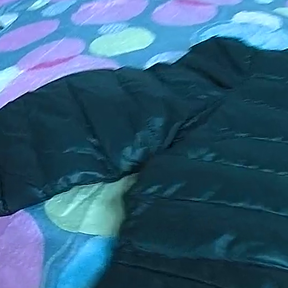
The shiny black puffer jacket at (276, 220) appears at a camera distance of 19.7cm.
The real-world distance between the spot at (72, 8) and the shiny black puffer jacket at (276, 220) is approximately 65.0cm.
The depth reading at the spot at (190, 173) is 23.8cm.
